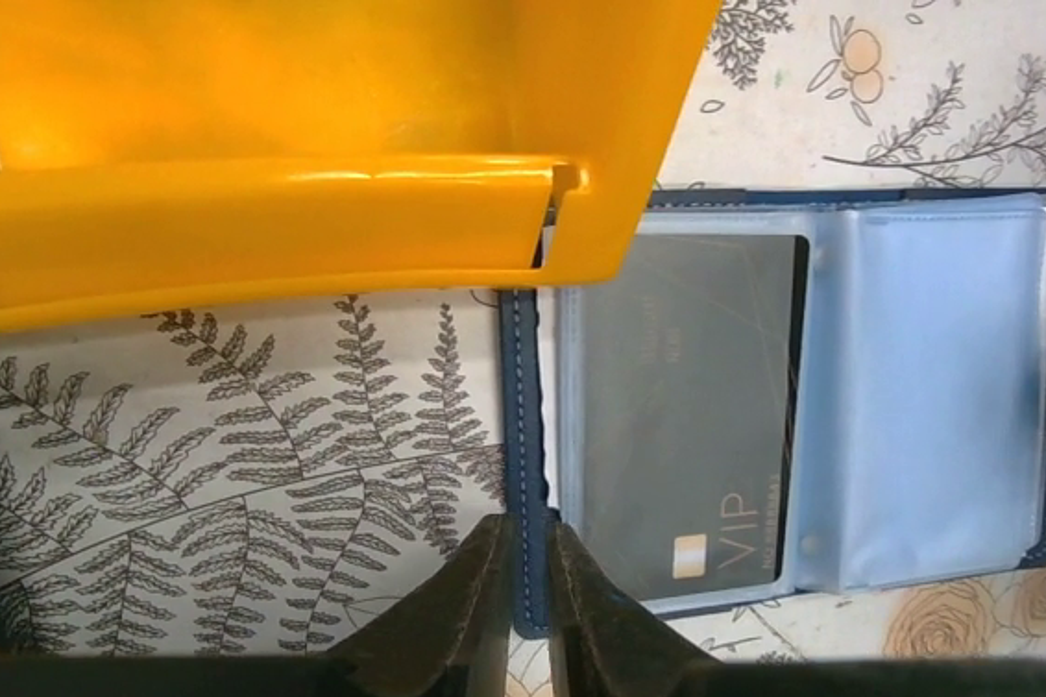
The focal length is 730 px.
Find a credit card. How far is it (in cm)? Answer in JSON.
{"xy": [690, 337], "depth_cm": 16.2}
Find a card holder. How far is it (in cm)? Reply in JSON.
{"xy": [941, 374], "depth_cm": 18.1}
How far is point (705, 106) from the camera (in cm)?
16.3
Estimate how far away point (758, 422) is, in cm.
17.1
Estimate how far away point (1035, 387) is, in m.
0.19
